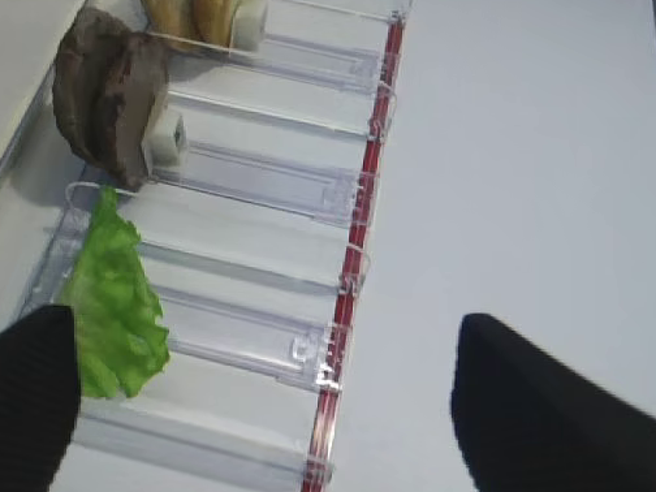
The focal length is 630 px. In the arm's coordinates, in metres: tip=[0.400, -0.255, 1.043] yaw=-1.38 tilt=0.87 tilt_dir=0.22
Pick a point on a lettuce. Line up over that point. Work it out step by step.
Lettuce: at (120, 333)
Where the gripper would land: (281, 474)
Offset right in the picture ≈ -0.078 m
Offset up in the picture ≈ 0.057 m
Picture right, in the arm's axes = (cos(yaw), sin(yaw)) = (cos(-1.38), sin(-1.38)) = (0.190, -0.982)
Picture up, in the arm's axes = (-sin(yaw), cos(yaw)) = (0.982, 0.190)
Move = offset right × picture right + offset up × picture up = -0.078 × (0.190, -0.982) + 0.057 × (0.982, 0.190) = (0.041, 0.087) m
New position = tip + move = (0.400, -0.255) + (0.041, 0.087) = (0.441, -0.168) m
Length of the move = √(0.041² + 0.087²) = 0.096 m
Lined up before the move (within 0.02 m)? 0.096 ≥ 0.02, so no
